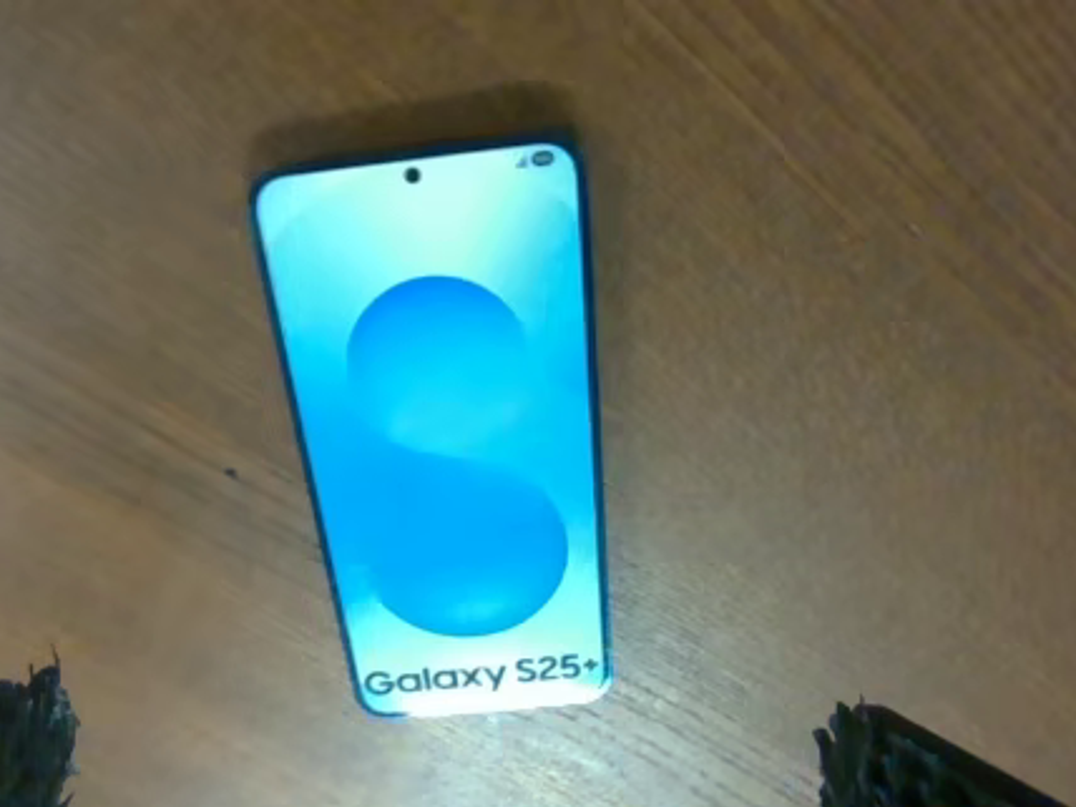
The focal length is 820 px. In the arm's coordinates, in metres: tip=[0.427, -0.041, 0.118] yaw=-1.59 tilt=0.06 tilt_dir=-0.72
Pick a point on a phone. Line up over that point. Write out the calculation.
Phone: at (426, 242)
Going straight down, the gripper lands at: (445, 400)
Offset right in the picture ≈ -0.004 m
Offset up in the picture ≈ 0.039 m
Picture right, in the arm's axes = (cos(yaw), sin(yaw)) = (cos(-1.59), sin(-1.59)) = (-0.019, -1.000)
Picture up, in the arm's axes = (-sin(yaw), cos(yaw)) = (1.000, -0.019)
Move = offset right × picture right + offset up × picture up = -0.004 × (-0.019, -1.000) + 0.039 × (1.000, -0.019) = (0.039, 0.003) m
Goal = tip + move = (0.427, -0.041) + (0.039, 0.003) = (0.466, -0.038) m
Length of the move = √(0.039² + 0.003²) = 0.039 m
Lined up already (within 0.02 m)? 0.039 ≥ 0.02, so no
